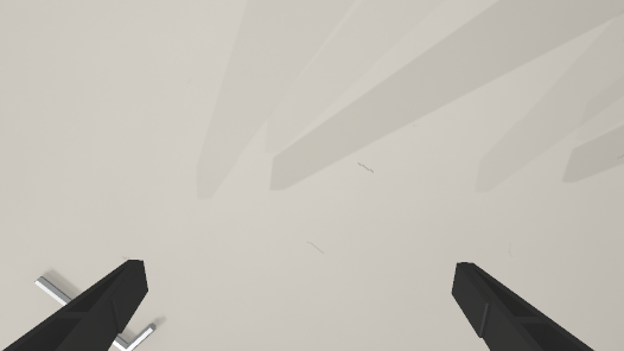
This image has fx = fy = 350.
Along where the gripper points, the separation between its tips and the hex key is 17 mm.
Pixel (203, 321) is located 55 mm from the end effector's fingertips.
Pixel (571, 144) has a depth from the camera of 115 mm.
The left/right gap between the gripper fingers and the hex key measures 67 mm left.
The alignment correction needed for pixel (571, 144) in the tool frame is 90 mm right and 32 mm up.
